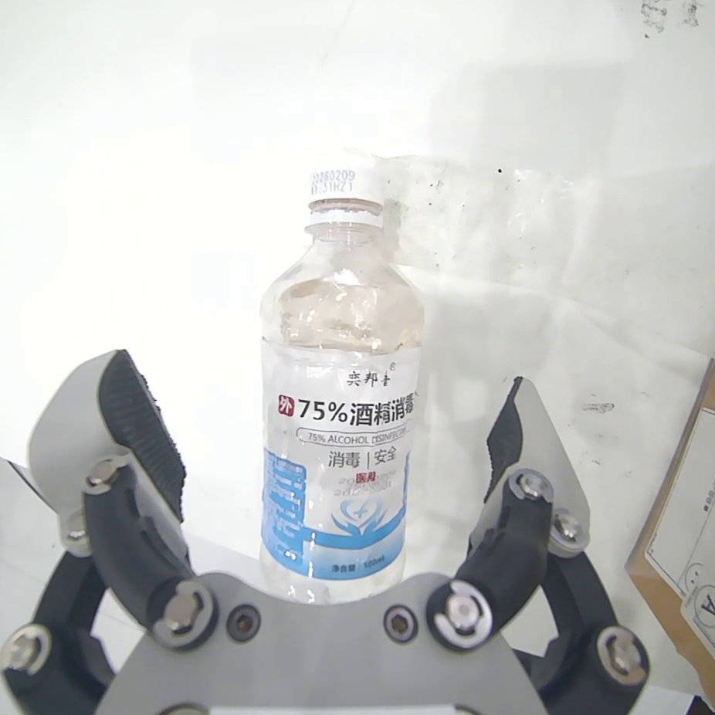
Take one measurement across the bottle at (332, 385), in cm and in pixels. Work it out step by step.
Actual span ≈ 5.7 cm
Edge pixels: (263, 385), (416, 385)
Span in the image = 416 - 263 = 153 px
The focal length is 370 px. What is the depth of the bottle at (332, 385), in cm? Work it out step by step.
Depth = focal length × actual span / span in the image = 370 × 5.7 / 153 = 13.8 cm
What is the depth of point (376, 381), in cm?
12.6
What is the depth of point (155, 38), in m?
0.174
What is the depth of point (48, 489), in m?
0.083
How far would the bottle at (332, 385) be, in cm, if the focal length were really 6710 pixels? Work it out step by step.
Depth = focal length × actual span / span in the image = 6710 × 5.7 / 153 = 250.0 cm
